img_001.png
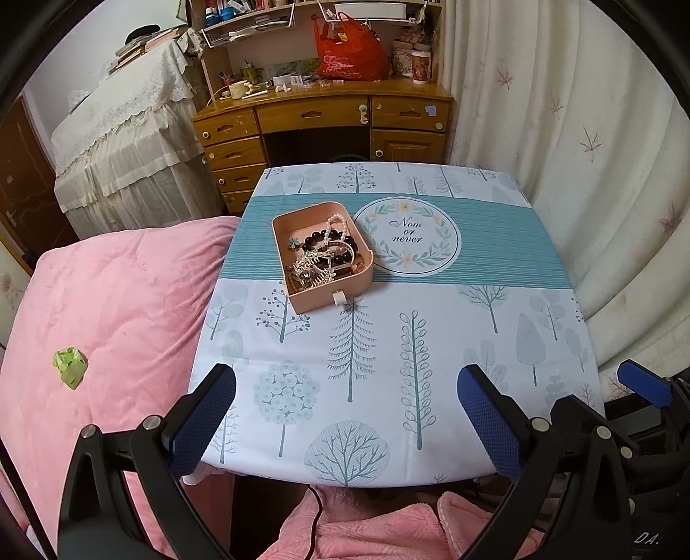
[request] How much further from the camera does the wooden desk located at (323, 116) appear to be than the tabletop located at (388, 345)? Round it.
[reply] About 0.60m.
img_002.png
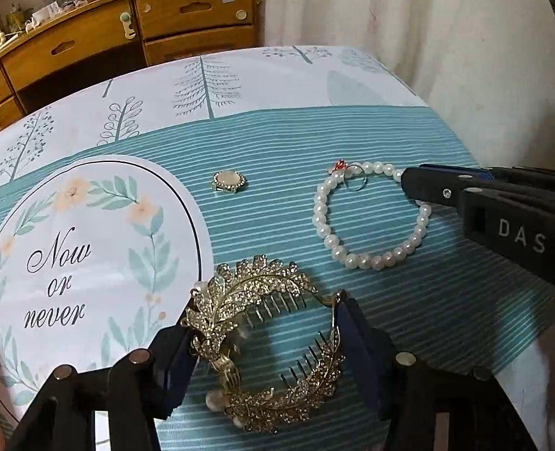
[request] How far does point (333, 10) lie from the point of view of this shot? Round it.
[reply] About 0.37m.
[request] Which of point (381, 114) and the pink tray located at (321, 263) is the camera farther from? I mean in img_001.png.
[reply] Point (381, 114).
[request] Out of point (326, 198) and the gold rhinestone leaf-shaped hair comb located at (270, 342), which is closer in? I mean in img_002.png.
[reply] The gold rhinestone leaf-shaped hair comb located at (270, 342).
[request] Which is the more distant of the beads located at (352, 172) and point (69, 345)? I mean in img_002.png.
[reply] The beads located at (352, 172).
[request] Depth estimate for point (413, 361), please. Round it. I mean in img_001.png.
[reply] About 0.34m.
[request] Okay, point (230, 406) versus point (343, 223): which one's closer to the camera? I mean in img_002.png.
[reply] Point (230, 406).
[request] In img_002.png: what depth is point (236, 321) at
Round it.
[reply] About 0.11m.
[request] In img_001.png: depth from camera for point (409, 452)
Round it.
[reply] About 0.27m.
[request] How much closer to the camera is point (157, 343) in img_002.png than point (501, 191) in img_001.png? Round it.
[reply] 0.45m.
